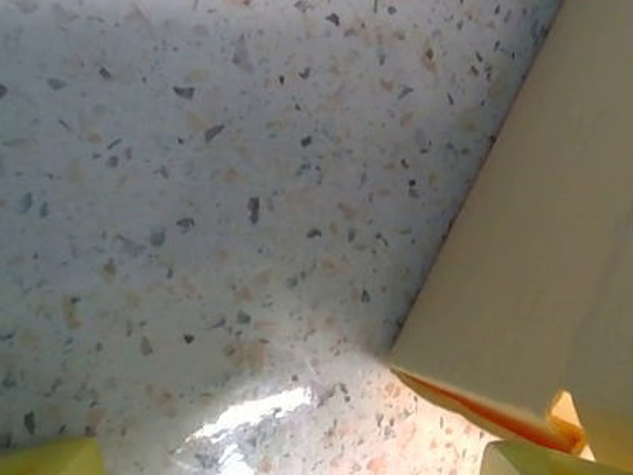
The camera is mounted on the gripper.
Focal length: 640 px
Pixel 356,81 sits 11.4 centimeters from the camera.
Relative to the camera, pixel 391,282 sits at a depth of 12.4 centimeters.
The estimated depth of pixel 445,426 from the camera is 13.7 centimeters.
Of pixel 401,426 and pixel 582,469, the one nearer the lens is pixel 582,469.
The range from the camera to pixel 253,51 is 10.2 centimeters.
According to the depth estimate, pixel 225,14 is 9.8 centimeters from the camera.
